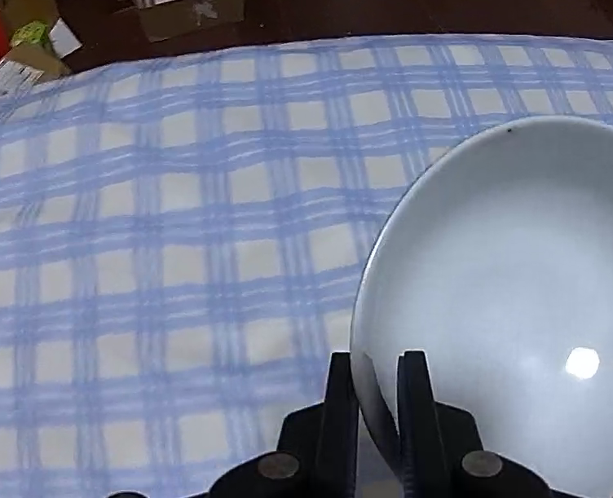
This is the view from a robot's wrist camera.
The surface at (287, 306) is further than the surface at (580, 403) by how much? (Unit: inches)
7.1 in
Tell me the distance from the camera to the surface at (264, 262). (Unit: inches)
12.9 in
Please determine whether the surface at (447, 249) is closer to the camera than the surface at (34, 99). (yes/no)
yes
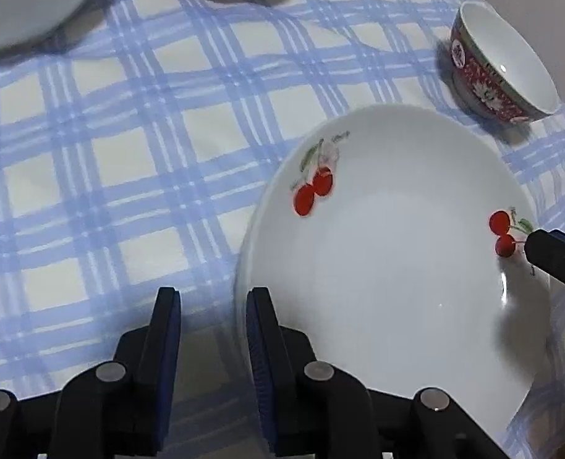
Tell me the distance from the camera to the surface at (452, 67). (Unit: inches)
11.1 in
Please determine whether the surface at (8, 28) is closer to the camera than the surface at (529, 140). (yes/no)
yes
